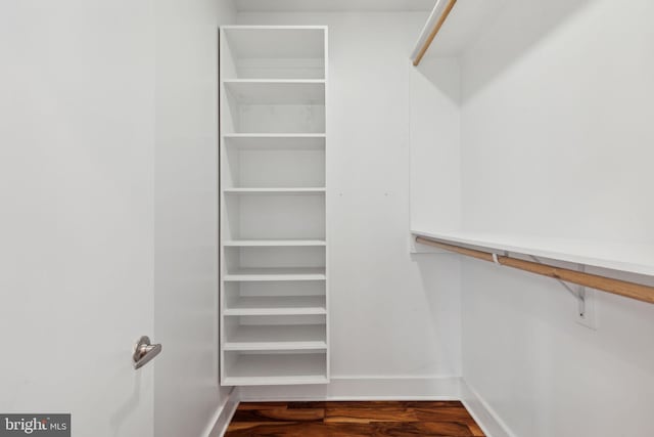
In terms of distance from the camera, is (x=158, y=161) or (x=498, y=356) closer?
(x=158, y=161)

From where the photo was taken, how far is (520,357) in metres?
1.33

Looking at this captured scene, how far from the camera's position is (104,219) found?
587mm

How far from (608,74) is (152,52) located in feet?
3.99

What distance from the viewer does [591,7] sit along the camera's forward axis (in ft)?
3.12

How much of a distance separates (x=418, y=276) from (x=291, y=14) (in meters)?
1.80

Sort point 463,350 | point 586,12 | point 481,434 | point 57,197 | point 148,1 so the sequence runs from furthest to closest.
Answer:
point 463,350, point 481,434, point 586,12, point 148,1, point 57,197

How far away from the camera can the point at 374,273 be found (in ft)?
6.43

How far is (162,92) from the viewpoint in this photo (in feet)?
3.42

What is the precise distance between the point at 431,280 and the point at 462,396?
2.29 ft

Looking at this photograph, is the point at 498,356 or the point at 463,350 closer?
the point at 498,356

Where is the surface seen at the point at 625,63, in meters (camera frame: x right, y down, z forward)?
(0.80, -0.41, 0.85)

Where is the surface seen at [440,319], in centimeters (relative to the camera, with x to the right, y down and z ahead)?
(70, 62, 195)

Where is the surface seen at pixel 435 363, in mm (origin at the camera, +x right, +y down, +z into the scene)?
(666, 889, 1939)

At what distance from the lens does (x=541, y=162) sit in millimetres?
1168

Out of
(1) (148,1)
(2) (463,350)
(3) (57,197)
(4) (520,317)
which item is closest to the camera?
(3) (57,197)

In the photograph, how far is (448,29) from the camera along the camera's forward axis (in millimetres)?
1593

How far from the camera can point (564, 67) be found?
105cm

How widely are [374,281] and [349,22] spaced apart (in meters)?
1.62

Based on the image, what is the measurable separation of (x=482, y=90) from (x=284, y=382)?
182cm

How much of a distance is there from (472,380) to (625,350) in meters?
1.08

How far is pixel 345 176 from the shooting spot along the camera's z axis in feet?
6.46

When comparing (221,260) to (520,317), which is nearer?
(520,317)
